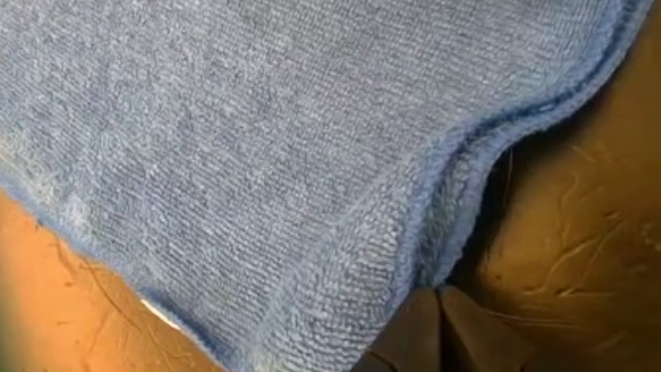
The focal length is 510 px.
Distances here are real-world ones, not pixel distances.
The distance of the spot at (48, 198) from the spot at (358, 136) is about 11.8 centimeters.
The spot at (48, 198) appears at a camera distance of 18.9 centimeters.
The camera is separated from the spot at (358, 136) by 13.8 centimeters.
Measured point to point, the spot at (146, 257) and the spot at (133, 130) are 4.2 centimeters apart.
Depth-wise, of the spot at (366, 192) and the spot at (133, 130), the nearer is the spot at (366, 192).
